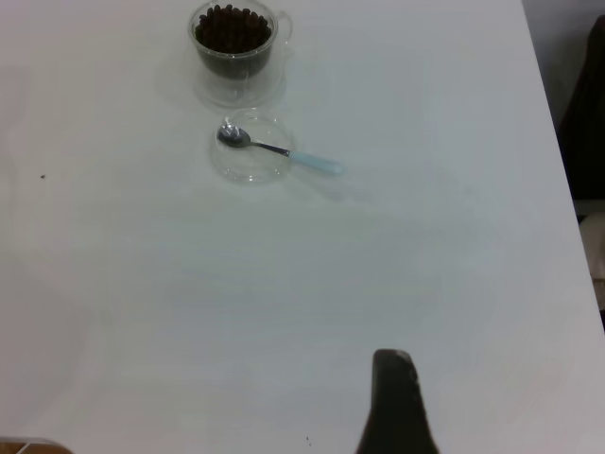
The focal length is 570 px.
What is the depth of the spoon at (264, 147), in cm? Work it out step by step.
Real span ≈ 12.9 cm
Opposite edges: (219, 131), (339, 174)
Span in the image = √((339 − 219)² + (174 − 131)²) = 127 px
Depth = focal length × real span / span in the image = 570 × 12.9 / 127 = 57.9 cm
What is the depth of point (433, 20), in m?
0.681
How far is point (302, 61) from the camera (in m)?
0.642
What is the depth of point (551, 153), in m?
0.585
